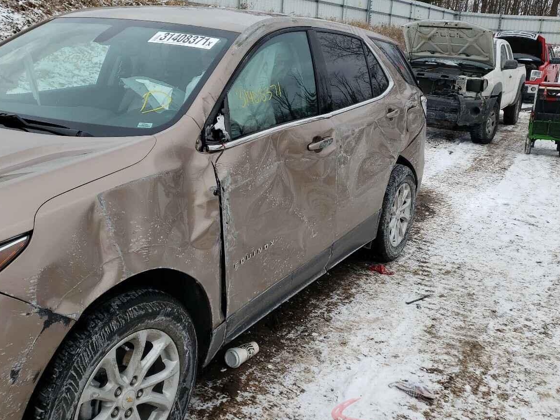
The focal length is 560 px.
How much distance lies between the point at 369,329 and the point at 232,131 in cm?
174

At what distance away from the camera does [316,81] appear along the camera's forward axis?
3.37 m

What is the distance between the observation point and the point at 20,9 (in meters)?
11.0

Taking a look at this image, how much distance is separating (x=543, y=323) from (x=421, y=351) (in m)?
1.02

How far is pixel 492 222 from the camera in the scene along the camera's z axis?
5.85 m

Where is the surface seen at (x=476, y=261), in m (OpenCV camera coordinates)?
(1.73, 0.45, 4.84)

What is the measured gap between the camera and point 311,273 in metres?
3.41

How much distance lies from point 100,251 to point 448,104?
8790 millimetres

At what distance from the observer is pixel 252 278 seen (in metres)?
2.78

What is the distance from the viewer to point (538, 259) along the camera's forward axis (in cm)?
489

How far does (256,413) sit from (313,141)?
4.88 ft

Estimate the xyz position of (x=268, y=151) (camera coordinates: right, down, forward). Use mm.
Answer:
(-57, -293, 2804)

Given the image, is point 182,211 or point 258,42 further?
point 258,42

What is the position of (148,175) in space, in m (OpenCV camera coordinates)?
(-0.50, -0.13, 2.17)

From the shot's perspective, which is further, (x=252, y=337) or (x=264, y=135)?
(x=252, y=337)

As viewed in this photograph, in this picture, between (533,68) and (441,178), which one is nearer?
(441,178)

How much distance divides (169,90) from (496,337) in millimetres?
2563

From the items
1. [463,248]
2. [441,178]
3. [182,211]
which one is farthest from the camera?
[441,178]

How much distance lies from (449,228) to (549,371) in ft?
8.47

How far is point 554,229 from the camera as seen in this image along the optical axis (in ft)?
18.6

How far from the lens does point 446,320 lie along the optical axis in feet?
12.5

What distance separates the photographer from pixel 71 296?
186 cm

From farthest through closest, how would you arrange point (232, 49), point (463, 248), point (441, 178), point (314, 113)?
point (441, 178) > point (463, 248) > point (314, 113) > point (232, 49)
